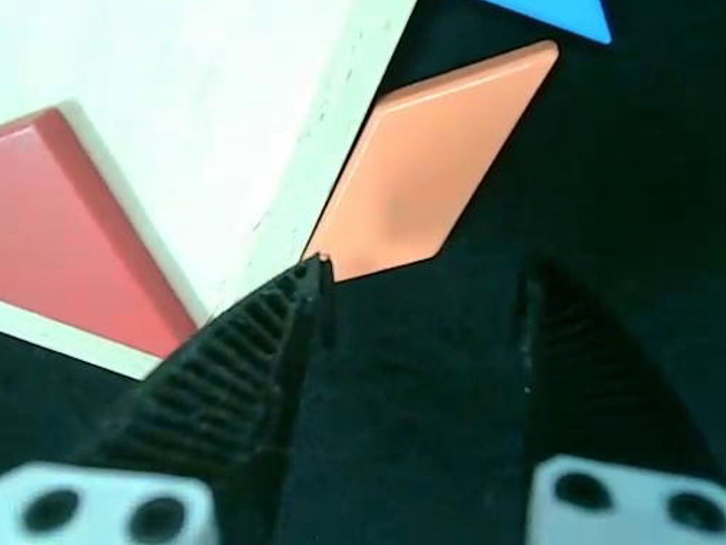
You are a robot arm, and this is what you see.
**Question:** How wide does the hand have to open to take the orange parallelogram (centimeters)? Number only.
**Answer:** 2.6

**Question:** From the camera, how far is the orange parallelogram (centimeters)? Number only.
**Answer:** 13.2

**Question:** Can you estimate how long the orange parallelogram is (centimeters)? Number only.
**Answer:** 5.6

